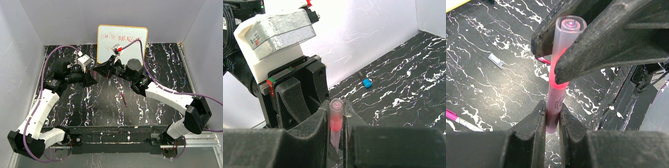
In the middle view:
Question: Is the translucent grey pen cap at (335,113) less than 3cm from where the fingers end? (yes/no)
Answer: Yes

